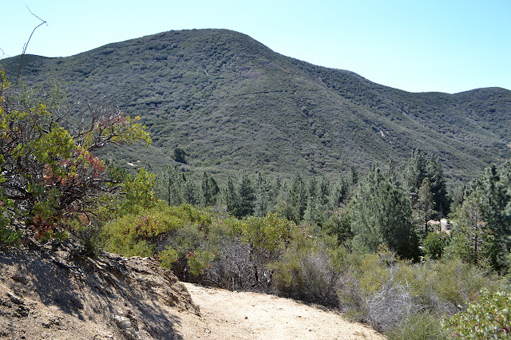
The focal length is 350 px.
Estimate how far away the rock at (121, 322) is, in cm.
493.0
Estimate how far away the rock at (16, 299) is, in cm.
399.2
